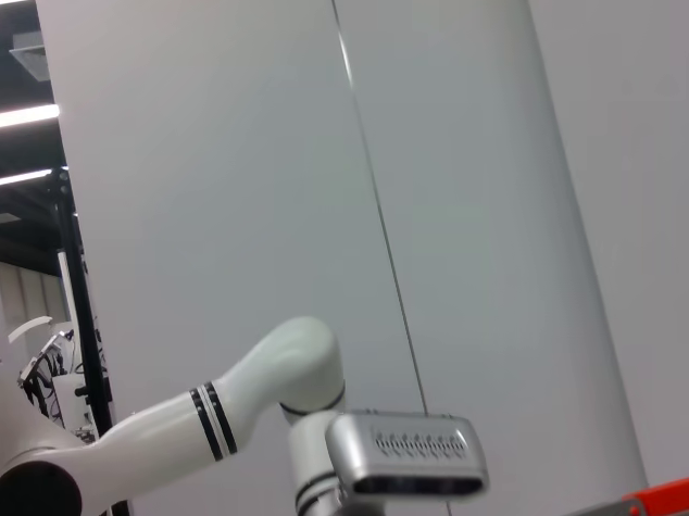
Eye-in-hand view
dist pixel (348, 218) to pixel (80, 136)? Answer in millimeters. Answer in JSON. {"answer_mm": 380}
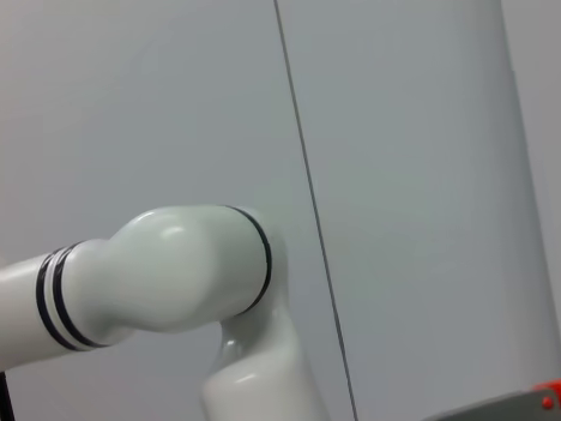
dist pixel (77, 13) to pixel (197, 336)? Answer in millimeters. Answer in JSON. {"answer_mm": 403}
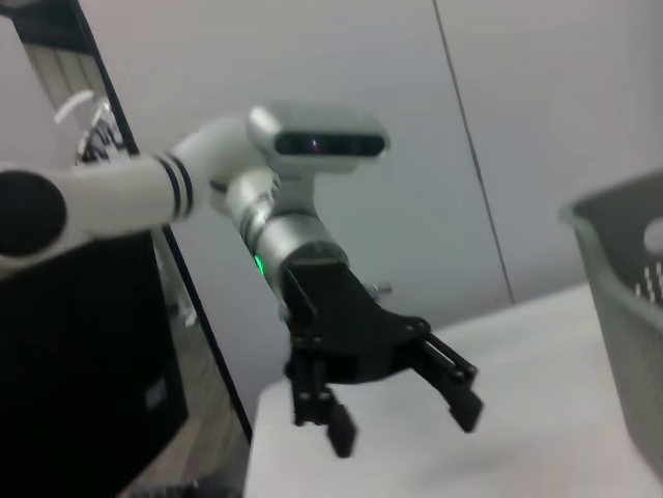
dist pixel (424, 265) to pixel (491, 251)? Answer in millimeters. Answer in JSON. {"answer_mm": 88}
